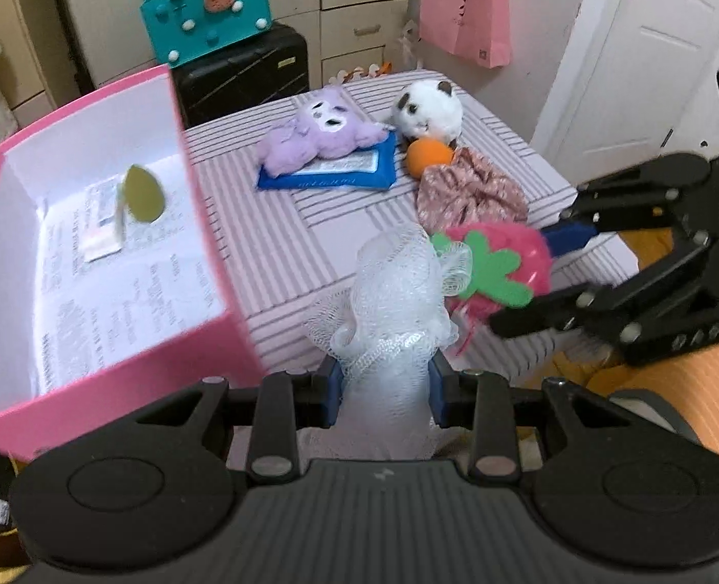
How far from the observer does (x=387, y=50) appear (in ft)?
3.783

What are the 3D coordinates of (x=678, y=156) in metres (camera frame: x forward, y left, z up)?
(0.150, -0.182, 0.074)

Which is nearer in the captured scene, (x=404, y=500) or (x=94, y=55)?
(x=404, y=500)

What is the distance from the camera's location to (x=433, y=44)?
101.6 cm

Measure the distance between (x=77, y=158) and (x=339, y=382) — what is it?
0.362m

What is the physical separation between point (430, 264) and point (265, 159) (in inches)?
9.05

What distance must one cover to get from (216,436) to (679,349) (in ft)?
0.488

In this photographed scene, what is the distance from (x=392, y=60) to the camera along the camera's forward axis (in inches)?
45.54

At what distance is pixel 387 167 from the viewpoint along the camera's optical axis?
0.330 m

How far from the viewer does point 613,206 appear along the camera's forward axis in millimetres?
164

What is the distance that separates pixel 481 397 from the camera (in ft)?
0.305

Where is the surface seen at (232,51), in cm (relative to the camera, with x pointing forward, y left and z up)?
(73.3, 30.8, 55.5)

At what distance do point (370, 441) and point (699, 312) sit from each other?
0.444 feet

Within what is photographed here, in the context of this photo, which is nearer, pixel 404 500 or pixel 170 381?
pixel 404 500

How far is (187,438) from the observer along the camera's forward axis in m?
0.067

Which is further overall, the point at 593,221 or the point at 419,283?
the point at 593,221

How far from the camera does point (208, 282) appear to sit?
0.284 meters

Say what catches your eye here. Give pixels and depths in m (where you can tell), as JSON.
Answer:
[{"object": "orange ball", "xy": [428, 154], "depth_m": 0.326}, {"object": "white mesh bath pouf", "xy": [397, 303]}, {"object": "black suitcase", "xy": [244, 72], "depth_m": 0.764}, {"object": "blue packet", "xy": [346, 170], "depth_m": 0.327}, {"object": "white door", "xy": [648, 47], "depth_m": 0.686}]
